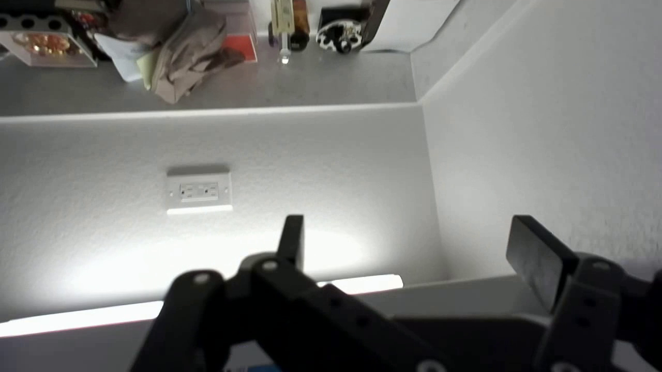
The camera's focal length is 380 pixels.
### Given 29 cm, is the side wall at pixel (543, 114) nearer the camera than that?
no

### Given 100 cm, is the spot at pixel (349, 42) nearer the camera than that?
yes

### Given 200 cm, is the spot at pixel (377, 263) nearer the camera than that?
yes

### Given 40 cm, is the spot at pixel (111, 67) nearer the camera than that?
no

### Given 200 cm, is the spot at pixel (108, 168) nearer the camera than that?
yes

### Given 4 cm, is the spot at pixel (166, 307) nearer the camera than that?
no

